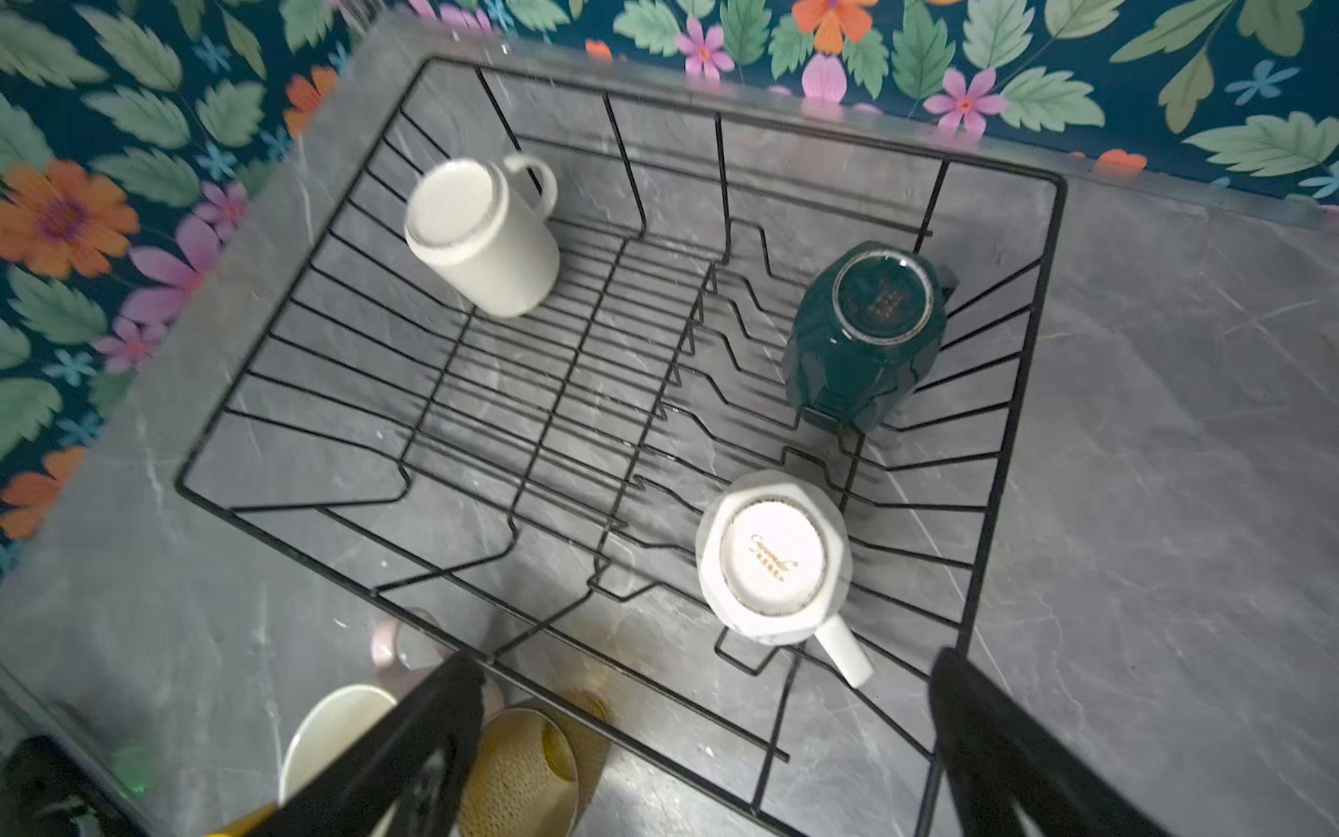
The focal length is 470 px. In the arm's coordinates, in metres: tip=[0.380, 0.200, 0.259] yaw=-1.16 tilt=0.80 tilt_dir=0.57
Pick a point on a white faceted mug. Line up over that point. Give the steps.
White faceted mug: at (771, 553)
Spot straight below the gripper: (734, 623)
Error right in the picture ≈ 0.016 m
Error up in the picture ≈ 0.027 m
Picture right, in the arm's axes = (cos(yaw), sin(yaw)) = (cos(-1.16), sin(-1.16)) = (0.399, -0.917)
Picture up, in the arm's axes = (-sin(yaw), cos(yaw)) = (0.917, 0.399)
Move = error right × picture right + error up × picture up = 0.016 × (0.399, -0.917) + 0.027 × (0.917, 0.399) = (0.031, -0.004) m
Target = tip + move = (0.380, 0.200) + (0.031, -0.004) = (0.411, 0.196) m
Length of the move = √(0.031² + (-0.004)²) = 0.031 m
Lined up before the move (within 0.02 m)? 0.031 ≥ 0.02, so no
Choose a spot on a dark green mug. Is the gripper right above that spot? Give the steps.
Dark green mug: at (869, 329)
Spot straight below the gripper: (734, 623)
Error right in the picture ≈ 0.066 m
Error up in the picture ≈ 0.121 m
Picture right, in the arm's axes = (cos(yaw), sin(yaw)) = (cos(-1.16), sin(-1.16)) = (0.399, -0.917)
Picture up, in the arm's axes = (-sin(yaw), cos(yaw)) = (0.917, 0.399)
Move = error right × picture right + error up × picture up = 0.066 × (0.399, -0.917) + 0.121 × (0.917, 0.399) = (0.137, -0.012) m
Target = tip + move = (0.380, 0.200) + (0.137, -0.012) = (0.517, 0.188) m
Length of the move = √(0.137² + (-0.012)²) = 0.138 m
Lined up (within 0.02 m)? 0.138 ≥ 0.02, so no
